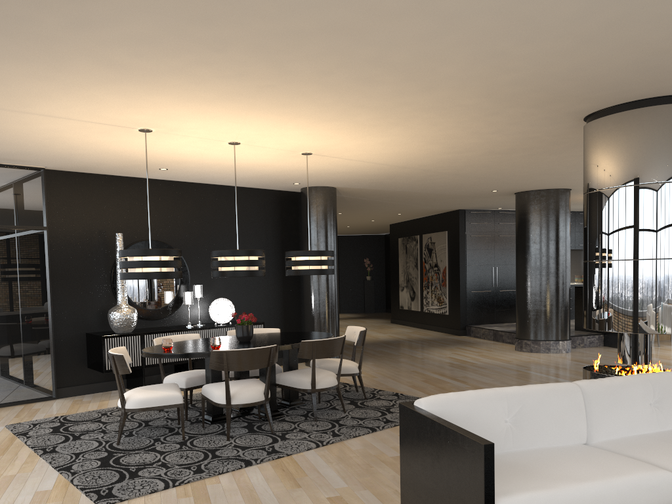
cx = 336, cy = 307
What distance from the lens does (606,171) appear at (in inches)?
188

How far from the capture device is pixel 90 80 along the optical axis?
381cm

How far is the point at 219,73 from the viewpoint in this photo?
3727 millimetres

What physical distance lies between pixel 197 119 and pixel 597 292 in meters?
3.66

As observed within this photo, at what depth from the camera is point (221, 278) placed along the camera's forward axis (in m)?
8.37

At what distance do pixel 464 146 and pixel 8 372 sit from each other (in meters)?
5.67

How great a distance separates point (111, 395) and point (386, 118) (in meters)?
4.70

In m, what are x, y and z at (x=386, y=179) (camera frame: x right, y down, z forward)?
(0.71, -1.81, 8.19)

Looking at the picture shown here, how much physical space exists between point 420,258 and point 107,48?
37.6 ft

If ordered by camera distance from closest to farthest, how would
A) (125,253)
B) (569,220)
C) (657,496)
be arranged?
1. (657,496)
2. (125,253)
3. (569,220)

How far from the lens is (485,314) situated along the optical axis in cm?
1274

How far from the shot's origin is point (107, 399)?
22.6 feet

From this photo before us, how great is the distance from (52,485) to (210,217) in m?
4.90

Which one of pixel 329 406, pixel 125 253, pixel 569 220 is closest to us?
pixel 125 253

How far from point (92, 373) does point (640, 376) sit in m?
6.19

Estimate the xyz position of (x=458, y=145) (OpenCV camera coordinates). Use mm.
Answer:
(1279, -1694, 6053)

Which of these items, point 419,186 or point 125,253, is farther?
point 419,186

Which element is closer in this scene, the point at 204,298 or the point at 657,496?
the point at 657,496

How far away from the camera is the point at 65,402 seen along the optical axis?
22.1ft

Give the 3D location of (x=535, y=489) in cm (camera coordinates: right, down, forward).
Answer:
(83, 76, 242)

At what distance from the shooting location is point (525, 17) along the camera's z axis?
3004 mm

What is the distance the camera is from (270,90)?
4.11 meters

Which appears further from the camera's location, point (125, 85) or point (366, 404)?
point (366, 404)
